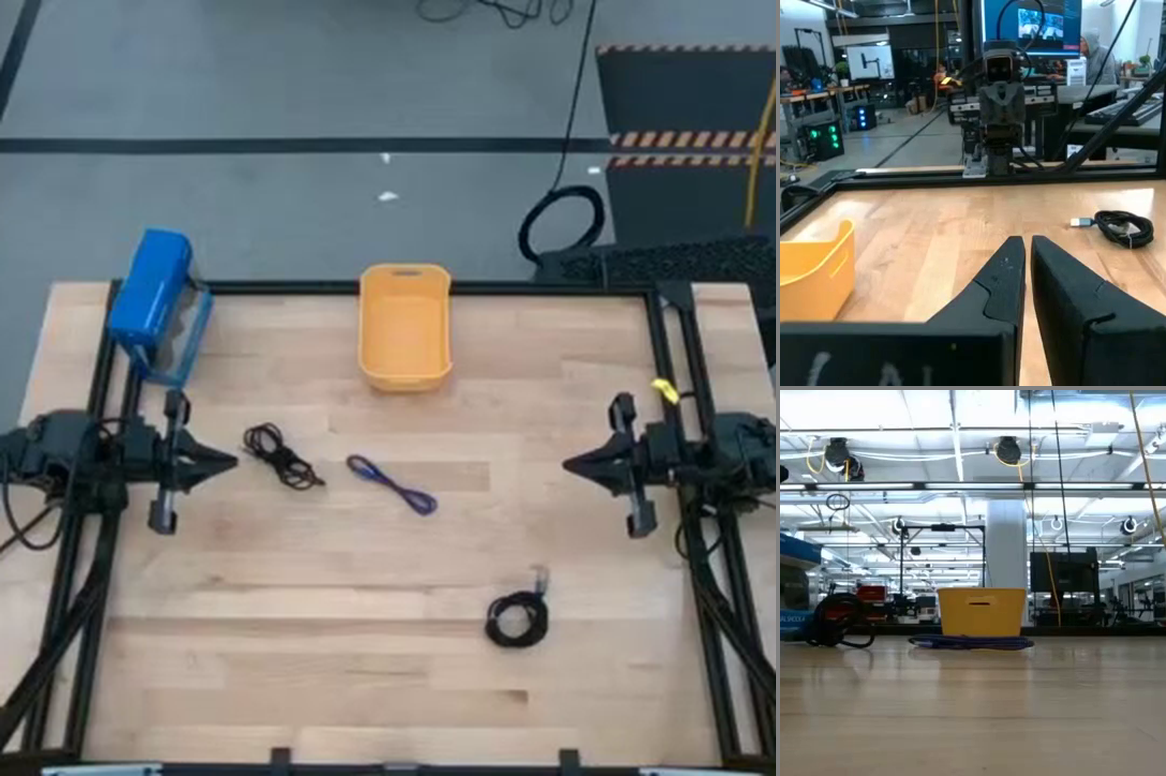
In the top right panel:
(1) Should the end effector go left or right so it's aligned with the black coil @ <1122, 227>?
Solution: right
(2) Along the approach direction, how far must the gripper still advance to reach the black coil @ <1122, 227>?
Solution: 36.4 centimeters
